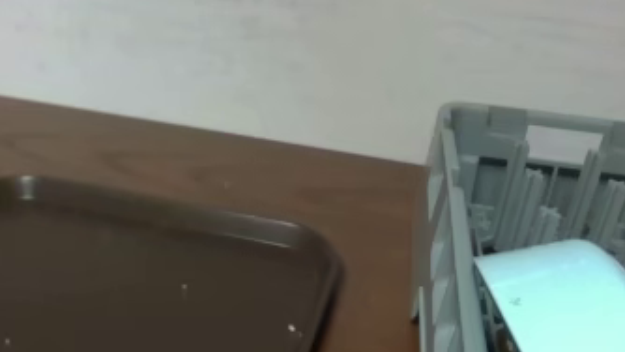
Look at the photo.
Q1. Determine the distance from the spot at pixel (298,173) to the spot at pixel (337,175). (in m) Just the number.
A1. 0.037

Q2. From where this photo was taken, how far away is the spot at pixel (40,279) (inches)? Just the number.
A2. 15.3

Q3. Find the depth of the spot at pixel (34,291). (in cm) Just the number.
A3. 37.7

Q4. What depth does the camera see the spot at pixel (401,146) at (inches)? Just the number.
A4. 24.2

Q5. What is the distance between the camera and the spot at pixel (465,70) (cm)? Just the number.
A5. 57.1

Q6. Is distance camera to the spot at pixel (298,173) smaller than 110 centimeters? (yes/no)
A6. yes

